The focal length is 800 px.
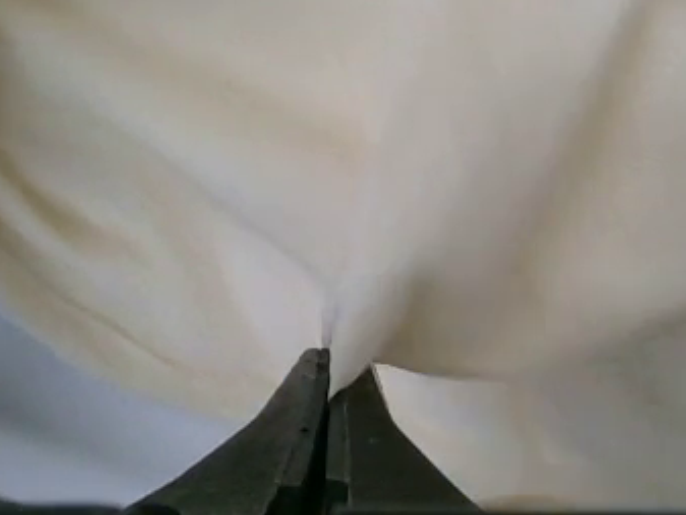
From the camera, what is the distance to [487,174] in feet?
0.658

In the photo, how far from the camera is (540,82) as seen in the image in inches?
7.60

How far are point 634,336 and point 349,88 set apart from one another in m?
0.098

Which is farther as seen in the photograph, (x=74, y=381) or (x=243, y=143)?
(x=74, y=381)

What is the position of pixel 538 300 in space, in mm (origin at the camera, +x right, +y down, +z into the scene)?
(51, 11, 207)

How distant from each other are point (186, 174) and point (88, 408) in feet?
0.294

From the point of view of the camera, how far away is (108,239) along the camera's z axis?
0.800 ft

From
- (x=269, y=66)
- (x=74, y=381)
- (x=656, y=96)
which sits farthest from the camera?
(x=74, y=381)

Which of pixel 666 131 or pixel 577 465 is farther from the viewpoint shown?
pixel 577 465

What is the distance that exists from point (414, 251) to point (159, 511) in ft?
0.465

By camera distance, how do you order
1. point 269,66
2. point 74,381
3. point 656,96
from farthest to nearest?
point 74,381, point 269,66, point 656,96

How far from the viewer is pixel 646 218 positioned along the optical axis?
0.193 meters

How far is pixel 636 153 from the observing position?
19.3 centimetres

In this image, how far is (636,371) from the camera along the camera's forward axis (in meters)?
0.205

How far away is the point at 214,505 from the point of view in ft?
0.257

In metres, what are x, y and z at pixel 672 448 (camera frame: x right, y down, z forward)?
(0.087, 0.051, 0.208)

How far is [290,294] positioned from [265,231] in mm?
21

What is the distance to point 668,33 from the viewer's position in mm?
186

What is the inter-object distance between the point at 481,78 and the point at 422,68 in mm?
16

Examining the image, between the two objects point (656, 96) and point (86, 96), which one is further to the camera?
point (86, 96)

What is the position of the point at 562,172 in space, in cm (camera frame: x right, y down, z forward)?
(5.5, -2.1, 19.8)

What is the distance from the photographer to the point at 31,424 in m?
0.269

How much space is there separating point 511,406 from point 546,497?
29mm
